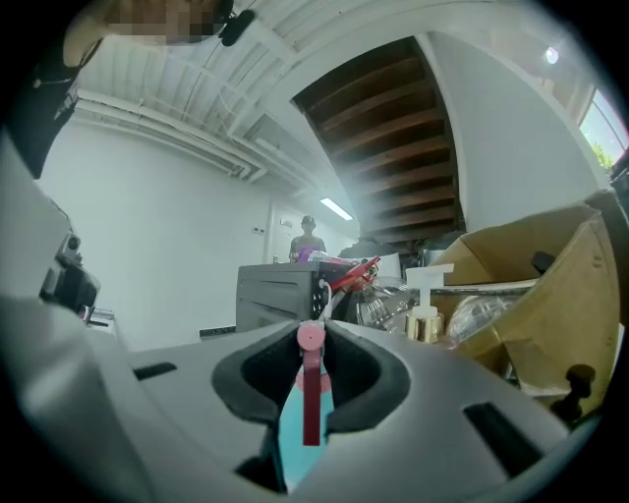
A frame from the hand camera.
From this vantage point, how far off is the point at (x=382, y=148)?
Roughly 1.29 m
depth from camera for the point at (x=430, y=283)
Roughly 0.12 m
How far is the point at (x=395, y=251) from me, looking through this camera?
Roughly 1.07 m
How far into the scene is the point at (x=203, y=304), counting from the camera?
Roughly 1.51 m
In this photo, does the point at (x=283, y=181) lie less than 5.2 m from the point the shot was taken from? Return a boolean.
True
Given the point at (x=338, y=135) and the point at (x=310, y=144), return the one farther from the camera.
The point at (x=310, y=144)
